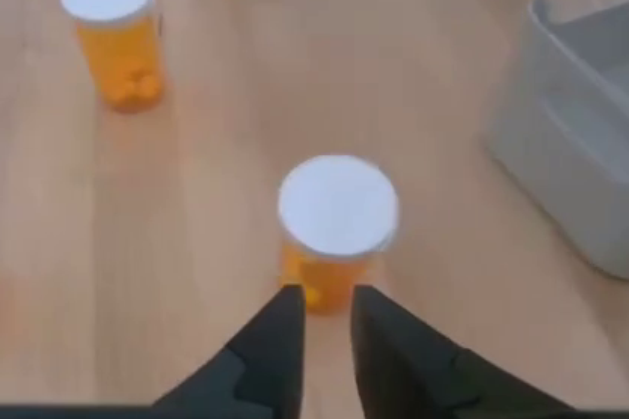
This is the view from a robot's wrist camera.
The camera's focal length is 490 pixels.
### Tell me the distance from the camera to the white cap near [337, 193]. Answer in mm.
190 mm.

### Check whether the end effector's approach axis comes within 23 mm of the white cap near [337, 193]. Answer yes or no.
Yes.

